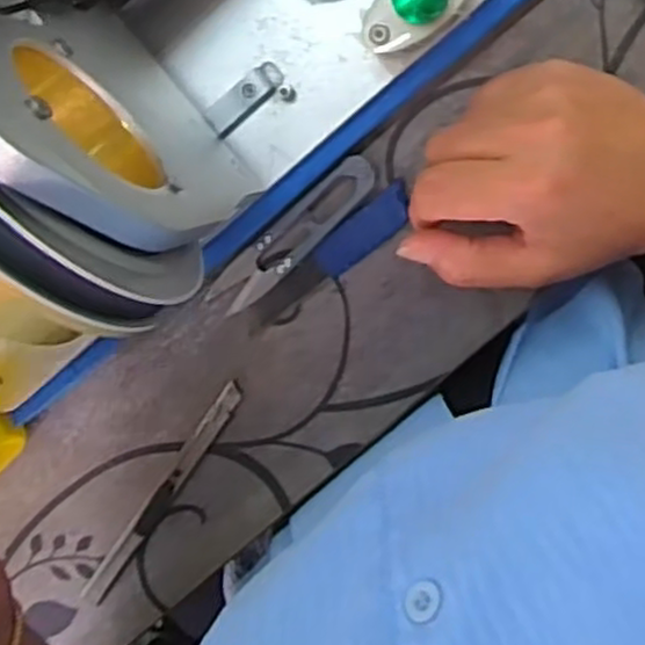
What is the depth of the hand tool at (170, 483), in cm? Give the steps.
Opposite edges: (238, 386), (87, 603)
True size parallel to the image plane ≈ 13.5 cm
Size in the image = √((238 - 87)² + (603 - 386)²) = 264 px
Focal length ≈ 840 px
Distance from the camera = focal length · true size / size in the image = 840 · 13.5 / 264 = 43.0 cm
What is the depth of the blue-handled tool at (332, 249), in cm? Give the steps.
Opposite edges: (251, 319), (408, 197)
True size parallel to the image plane ≈ 9.6 cm
Size in the image = √((408 - 251)² + (319 - 197)²) = 199 px
Distance from the camera = focal length · true size / size in the image = 840 · 9.6 / 199 = 40.5 cm
